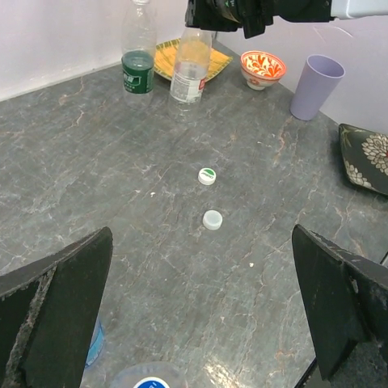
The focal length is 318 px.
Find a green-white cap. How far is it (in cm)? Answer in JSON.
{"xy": [207, 175], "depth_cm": 58.2}
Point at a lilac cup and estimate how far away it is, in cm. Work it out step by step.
Position in the image: (314, 74)
Edges: (299, 79), (327, 96)
Span in pixels = √((327 - 299)² + (96 - 79)²) = 33 px
True span ≈ 7.3 cm
Depth = focal length · true span / span in pixels = 318 · 7.3 / 33 = 70.3 cm
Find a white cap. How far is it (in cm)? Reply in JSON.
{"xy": [213, 219], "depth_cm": 52.8}
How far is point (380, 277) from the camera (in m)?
0.087
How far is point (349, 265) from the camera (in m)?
0.096
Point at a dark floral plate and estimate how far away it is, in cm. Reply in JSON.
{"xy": [387, 162], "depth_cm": 70.6}
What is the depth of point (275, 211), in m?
0.573
